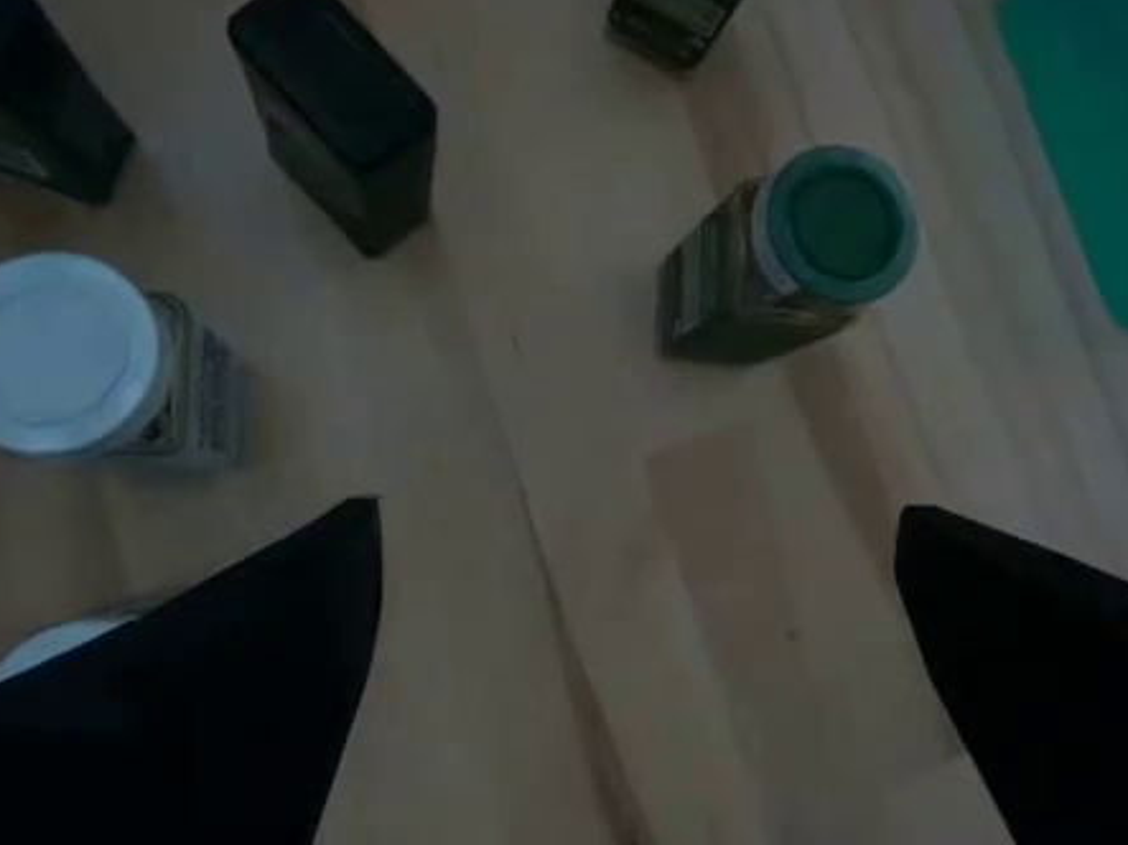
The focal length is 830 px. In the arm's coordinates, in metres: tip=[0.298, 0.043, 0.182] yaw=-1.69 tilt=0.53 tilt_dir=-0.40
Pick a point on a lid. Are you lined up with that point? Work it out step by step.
Lid: at (52, 339)
Where the gripper would land: (518, 519)
Offset right in the image: about -0.113 m
Offset up in the image: about 0.039 m
Image right, in the arm's axes = (cos(yaw), sin(yaw)) = (cos(-1.69), sin(-1.69)) = (-0.119, -0.993)
Image up, in the arm's axes = (-sin(yaw), cos(yaw)) = (0.993, -0.119)
Move = offset right * image right + offset up * image up = -0.113 * (-0.119, -0.993) + 0.039 * (0.993, -0.119) = (0.052, 0.108) m
Goal = tip + move = (0.298, 0.043) + (0.052, 0.108) = (0.350, 0.151) m
Distance to move = sqrt(0.052^2 + 0.108^2) = 0.120 m
Lined up (within 0.02 m)? 0.120 >= 0.02, so no
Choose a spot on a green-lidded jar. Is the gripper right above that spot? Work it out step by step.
Green-lidded jar: at (800, 250)
Where the gripper would land: (518, 519)
Offset right in the image: about 0.064 m
Offset up in the image: about 0.071 m
Image right, in the arm's axes = (cos(yaw), sin(yaw)) = (cos(-1.69), sin(-1.69)) = (-0.119, -0.993)
Image up, in the arm's axes = (-sin(yaw), cos(yaw)) = (0.993, -0.119)
Move = offset right * image right + offset up * image up = 0.064 * (-0.119, -0.993) + 0.071 * (0.993, -0.119) = (0.063, -0.072) m
Goal = tip + move = (0.298, 0.043) + (0.063, -0.072) = (0.361, -0.029) m
Distance to move = sqrt(0.063^2 + (-0.072)^2) = 0.096 m
Lined up (within 0.02 m)? 0.096 >= 0.02, so no
